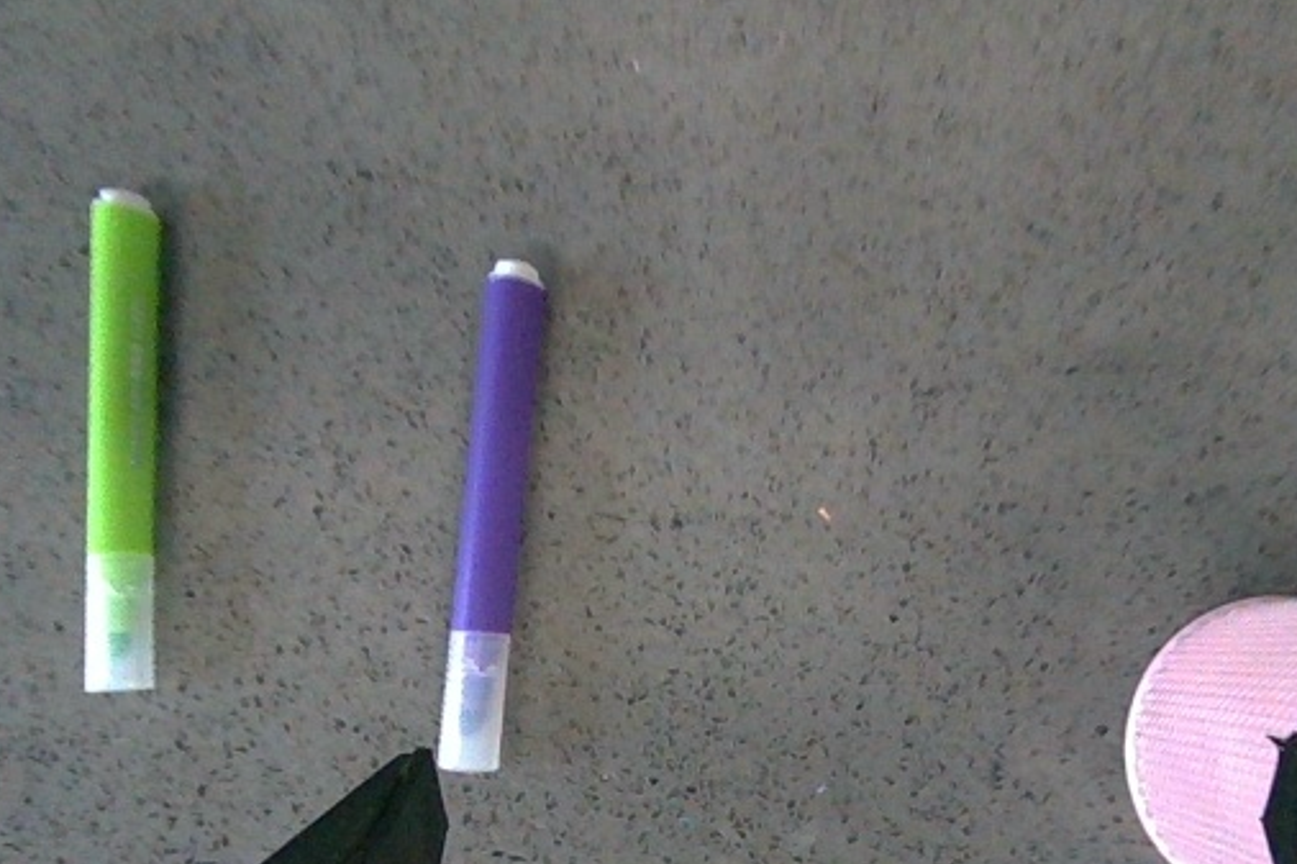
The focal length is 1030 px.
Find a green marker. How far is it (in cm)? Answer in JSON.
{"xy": [121, 432], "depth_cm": 26.2}
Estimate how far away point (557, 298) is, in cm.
27.5
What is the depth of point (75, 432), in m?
0.273
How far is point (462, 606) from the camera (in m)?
0.259
